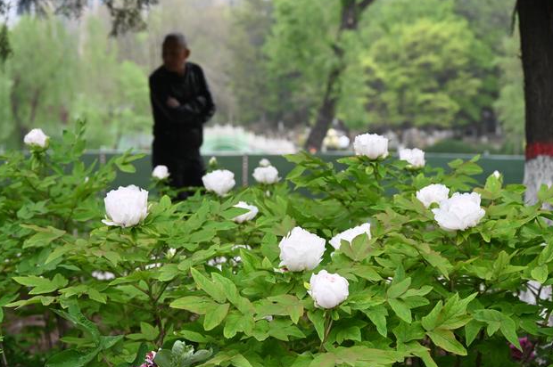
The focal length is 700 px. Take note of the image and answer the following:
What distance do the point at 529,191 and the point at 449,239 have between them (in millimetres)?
3257

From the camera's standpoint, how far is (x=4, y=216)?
316cm

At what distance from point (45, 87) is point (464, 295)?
45.6 meters

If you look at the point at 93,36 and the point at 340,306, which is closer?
the point at 340,306

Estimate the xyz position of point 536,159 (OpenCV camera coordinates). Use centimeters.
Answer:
(192, -17, 516)

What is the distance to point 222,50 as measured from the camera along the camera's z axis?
71035 mm

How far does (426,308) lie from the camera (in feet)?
7.54

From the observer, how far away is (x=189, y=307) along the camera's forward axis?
75.1 inches

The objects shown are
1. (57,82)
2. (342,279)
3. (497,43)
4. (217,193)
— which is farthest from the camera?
(497,43)

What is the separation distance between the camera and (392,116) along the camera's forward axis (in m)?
53.7

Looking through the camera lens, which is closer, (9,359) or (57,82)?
(9,359)

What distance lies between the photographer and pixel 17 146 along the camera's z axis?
46.1 meters

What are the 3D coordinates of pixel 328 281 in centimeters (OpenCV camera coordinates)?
(13, 25, 177)

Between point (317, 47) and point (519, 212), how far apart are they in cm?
3534

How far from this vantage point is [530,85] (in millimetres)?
5211

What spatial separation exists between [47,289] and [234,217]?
680mm

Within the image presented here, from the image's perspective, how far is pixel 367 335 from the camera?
209 centimetres

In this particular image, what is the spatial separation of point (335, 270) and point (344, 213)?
2.93ft

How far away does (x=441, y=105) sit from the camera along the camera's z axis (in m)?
50.3

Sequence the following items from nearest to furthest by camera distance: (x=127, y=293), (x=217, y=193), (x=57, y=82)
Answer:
(x=127, y=293)
(x=217, y=193)
(x=57, y=82)

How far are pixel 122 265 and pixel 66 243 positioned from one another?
220 mm

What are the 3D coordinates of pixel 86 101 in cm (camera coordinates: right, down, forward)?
(-1470, -633, 5416)

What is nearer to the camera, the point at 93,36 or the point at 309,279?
the point at 309,279
